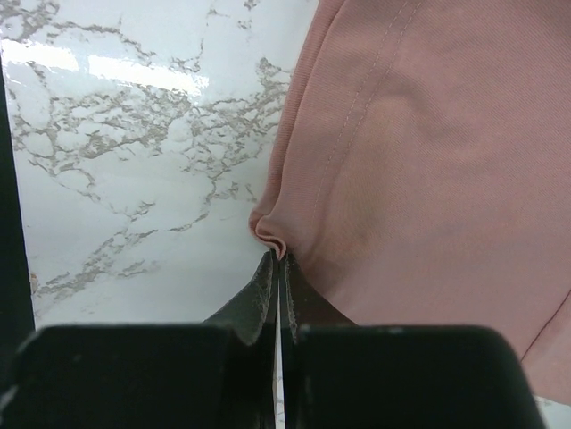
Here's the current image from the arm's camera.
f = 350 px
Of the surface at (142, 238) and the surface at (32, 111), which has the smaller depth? surface at (32, 111)
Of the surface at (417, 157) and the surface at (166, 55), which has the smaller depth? surface at (166, 55)
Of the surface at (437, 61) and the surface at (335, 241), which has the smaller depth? surface at (437, 61)
